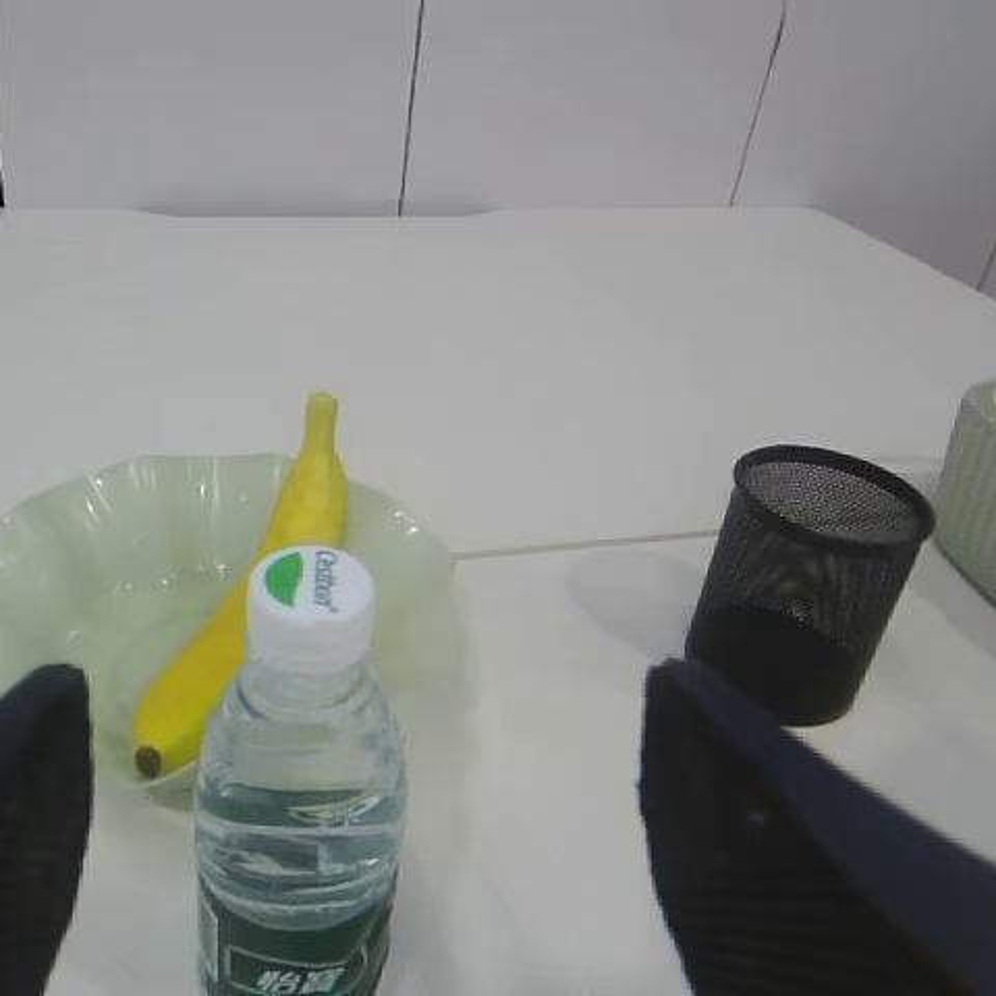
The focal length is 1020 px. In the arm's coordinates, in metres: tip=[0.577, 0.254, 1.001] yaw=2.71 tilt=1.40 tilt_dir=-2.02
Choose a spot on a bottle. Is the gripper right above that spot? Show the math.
Bottle: at (299, 828)
Spot straight below the gripper: below the image
Gap right in the image ≈ -0.002 m
Gap up in the image ≈ 0.092 m
Image right, in the arm's axes = (cos(yaw), sin(yaw)) = (cos(2.71), sin(2.71)) = (-0.908, 0.418)
Image up, in the arm's axes = (-sin(yaw), cos(yaw)) = (-0.418, -0.908)
Move = gap right · image right + gap up · image up = -0.002 · (-0.908, 0.418) + 0.092 · (-0.418, -0.908) = (-0.037, -0.084) m
Goal = tip + move = (0.577, 0.254) + (-0.037, -0.084) = (0.540, 0.170) m
Distance to move = √((-0.037)² + (-0.084)²) = 0.092 m
Lined up (within 0.02 m)? 0.092 ≥ 0.02, so no
